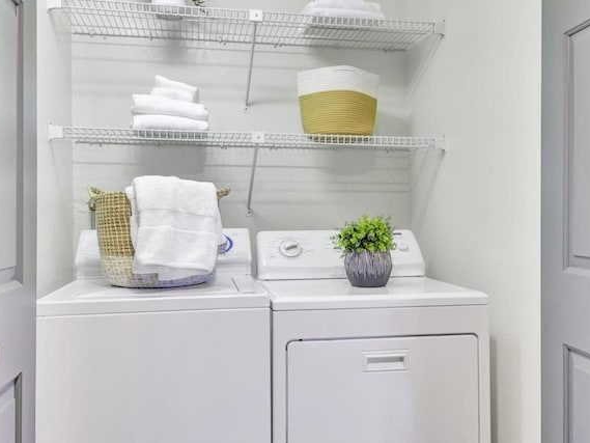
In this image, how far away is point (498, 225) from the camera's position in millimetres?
1615

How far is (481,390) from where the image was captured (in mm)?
1512

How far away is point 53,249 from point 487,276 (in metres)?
1.51

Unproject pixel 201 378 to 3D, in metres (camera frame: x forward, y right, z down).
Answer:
(1.40, -0.26, 0.44)

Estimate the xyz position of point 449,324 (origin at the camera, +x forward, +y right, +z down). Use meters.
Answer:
(1.50, 0.47, 0.31)

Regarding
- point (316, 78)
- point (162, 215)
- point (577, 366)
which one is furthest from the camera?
point (316, 78)

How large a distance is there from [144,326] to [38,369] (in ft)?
0.94

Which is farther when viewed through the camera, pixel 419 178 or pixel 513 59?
pixel 419 178

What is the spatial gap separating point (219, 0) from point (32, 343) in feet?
5.31

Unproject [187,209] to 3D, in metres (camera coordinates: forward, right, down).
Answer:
(1.54, -0.33, -0.04)

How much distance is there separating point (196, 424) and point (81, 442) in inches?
11.9

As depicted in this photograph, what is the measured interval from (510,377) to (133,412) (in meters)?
1.12

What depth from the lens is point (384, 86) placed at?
2.33 m

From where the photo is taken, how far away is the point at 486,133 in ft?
5.52

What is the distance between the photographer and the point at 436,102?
2060 mm

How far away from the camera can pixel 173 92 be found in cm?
181

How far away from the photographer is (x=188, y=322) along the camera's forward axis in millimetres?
1406

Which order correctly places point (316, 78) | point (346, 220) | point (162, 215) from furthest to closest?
1. point (346, 220)
2. point (316, 78)
3. point (162, 215)

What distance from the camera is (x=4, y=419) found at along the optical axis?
99cm

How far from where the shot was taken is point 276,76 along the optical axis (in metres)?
2.23

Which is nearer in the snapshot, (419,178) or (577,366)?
(577,366)

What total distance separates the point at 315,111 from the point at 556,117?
91 centimetres

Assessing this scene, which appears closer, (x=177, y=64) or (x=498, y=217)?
(x=498, y=217)
